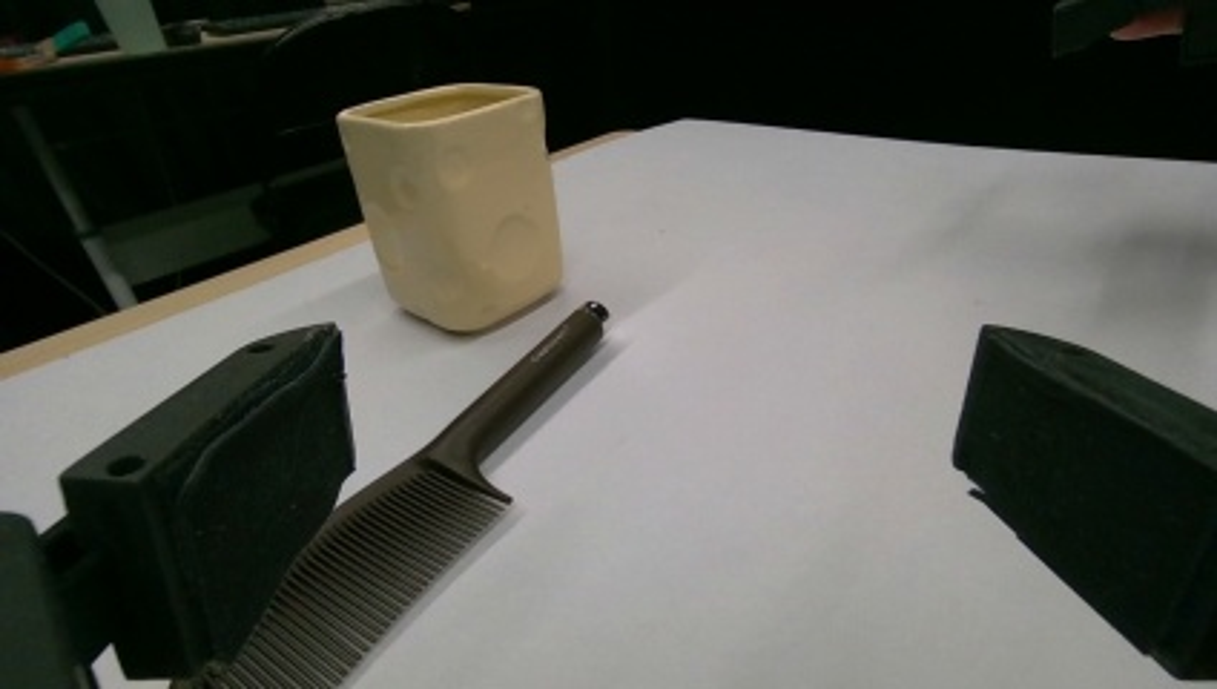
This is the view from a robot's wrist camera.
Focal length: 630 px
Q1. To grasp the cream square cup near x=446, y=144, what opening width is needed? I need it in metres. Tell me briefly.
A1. The cream square cup near x=446, y=144: about 0.098 metres.

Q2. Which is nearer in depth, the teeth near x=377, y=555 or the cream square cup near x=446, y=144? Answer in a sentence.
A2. The closer one is the teeth.

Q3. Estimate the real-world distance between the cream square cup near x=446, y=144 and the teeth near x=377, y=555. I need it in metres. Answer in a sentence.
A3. The distance is about 0.170 metres.

